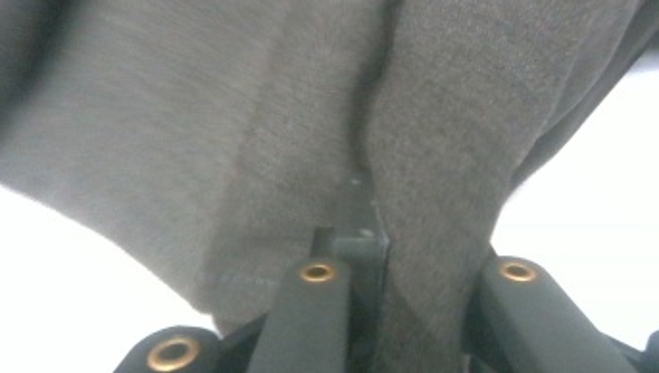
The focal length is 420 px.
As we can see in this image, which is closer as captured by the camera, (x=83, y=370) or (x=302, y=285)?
(x=302, y=285)

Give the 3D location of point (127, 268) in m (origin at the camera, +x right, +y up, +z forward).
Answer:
(-0.078, -0.032, 0.169)

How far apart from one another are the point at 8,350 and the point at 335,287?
0.174m

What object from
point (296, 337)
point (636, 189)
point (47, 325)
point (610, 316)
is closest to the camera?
point (296, 337)

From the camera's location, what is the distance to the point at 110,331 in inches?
6.51

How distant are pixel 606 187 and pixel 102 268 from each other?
0.194m

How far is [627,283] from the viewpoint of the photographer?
5.00 inches

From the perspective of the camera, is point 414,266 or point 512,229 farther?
point 512,229

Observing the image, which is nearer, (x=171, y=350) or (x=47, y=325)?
(x=171, y=350)

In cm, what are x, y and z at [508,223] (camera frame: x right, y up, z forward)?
(6.2, -1.3, 14.1)

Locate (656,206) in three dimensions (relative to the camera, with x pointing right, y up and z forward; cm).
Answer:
(11.2, -0.7, 13.5)

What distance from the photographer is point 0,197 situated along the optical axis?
20.2cm

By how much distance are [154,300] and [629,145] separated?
184 mm

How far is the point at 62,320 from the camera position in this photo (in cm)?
17.3

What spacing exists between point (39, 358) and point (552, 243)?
196mm

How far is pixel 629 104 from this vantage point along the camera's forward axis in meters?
0.145

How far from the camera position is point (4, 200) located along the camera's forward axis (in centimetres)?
20.1

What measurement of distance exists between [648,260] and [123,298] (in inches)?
7.44

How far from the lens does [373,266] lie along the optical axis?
77 mm

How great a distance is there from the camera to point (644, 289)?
125 millimetres

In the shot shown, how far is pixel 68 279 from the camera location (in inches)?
7.02

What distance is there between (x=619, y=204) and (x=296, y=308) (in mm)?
130

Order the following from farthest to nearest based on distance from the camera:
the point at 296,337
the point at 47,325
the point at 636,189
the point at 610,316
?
1. the point at 47,325
2. the point at 636,189
3. the point at 610,316
4. the point at 296,337
